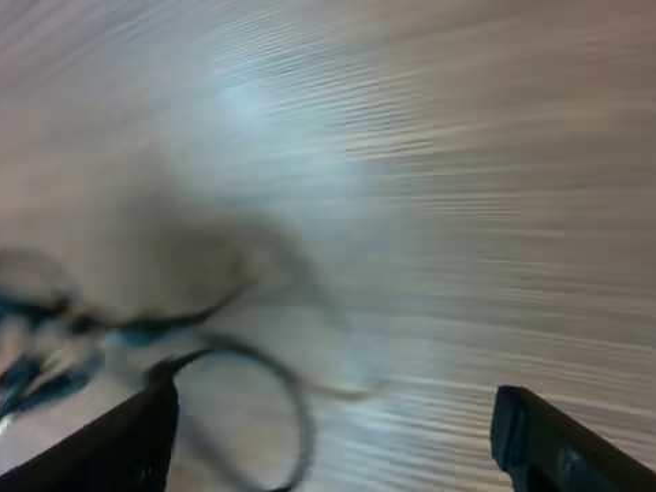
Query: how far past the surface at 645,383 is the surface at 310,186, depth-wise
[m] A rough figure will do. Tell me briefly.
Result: 0.07 m behind.
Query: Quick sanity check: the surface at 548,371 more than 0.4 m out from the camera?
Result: No
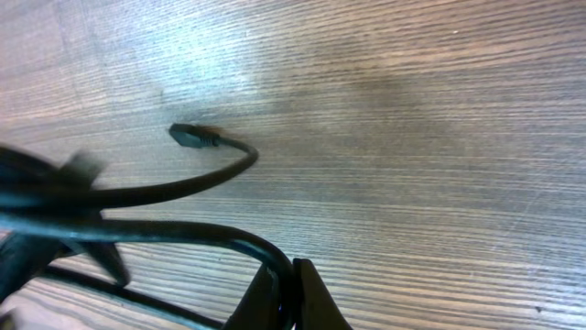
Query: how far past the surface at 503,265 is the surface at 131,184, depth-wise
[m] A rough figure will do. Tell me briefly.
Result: 0.10 m behind.
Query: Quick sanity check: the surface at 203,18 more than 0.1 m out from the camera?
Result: Yes
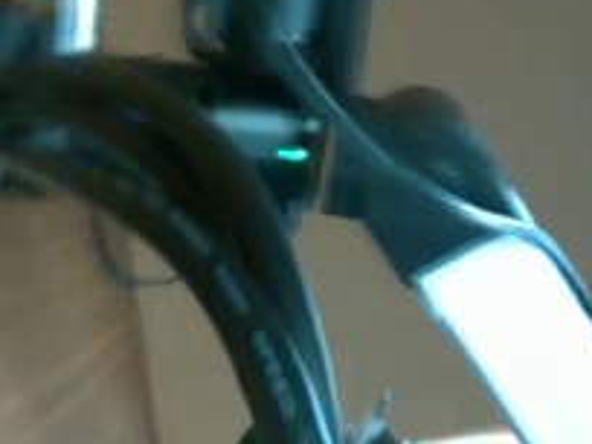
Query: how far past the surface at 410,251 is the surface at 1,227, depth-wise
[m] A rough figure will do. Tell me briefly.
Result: 0.38 m behind.
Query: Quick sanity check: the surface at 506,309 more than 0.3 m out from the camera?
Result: Yes
